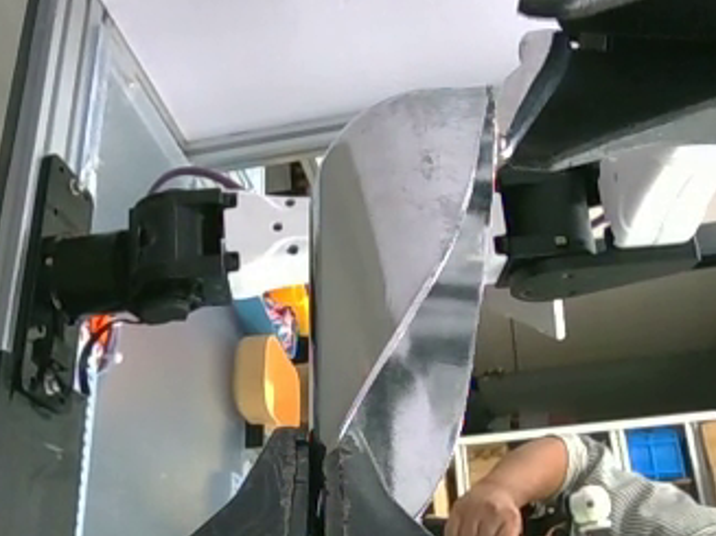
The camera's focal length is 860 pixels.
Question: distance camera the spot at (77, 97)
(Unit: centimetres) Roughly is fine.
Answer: 73

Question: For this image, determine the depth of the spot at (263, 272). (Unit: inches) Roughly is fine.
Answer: 23

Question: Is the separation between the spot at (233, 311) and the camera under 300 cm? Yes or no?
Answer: Yes.

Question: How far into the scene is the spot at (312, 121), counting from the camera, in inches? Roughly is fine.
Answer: 39

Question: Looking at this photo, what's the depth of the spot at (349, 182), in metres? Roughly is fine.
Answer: 0.16

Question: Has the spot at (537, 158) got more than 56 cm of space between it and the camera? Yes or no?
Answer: No.

